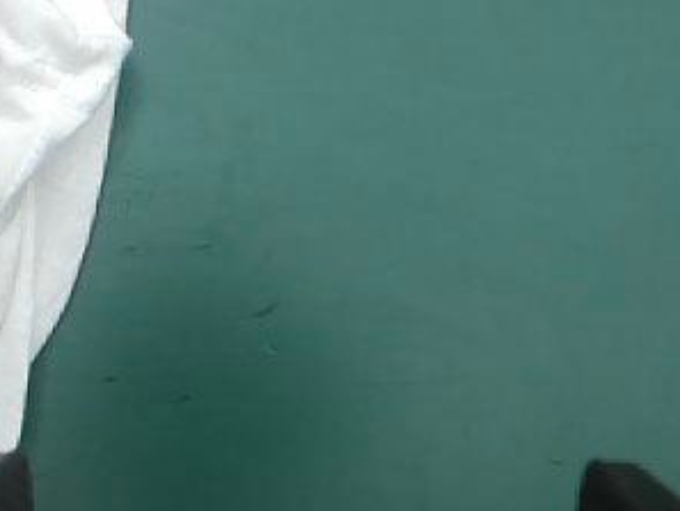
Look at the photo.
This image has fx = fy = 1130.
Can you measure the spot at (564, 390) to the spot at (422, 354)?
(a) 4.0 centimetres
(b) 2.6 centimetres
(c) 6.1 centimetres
(a)
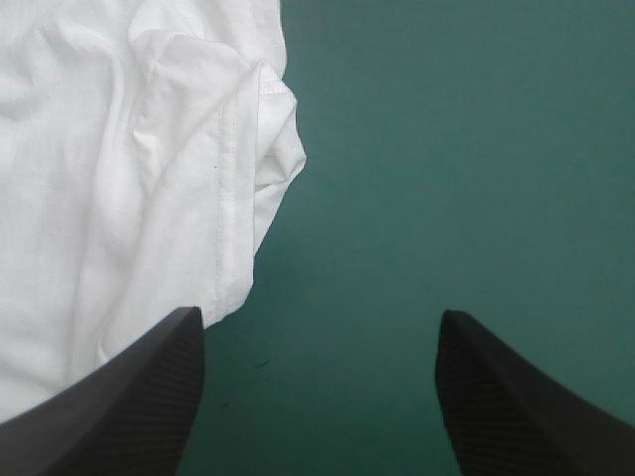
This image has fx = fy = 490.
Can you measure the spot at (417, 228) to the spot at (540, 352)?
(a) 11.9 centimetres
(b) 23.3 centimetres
(a)
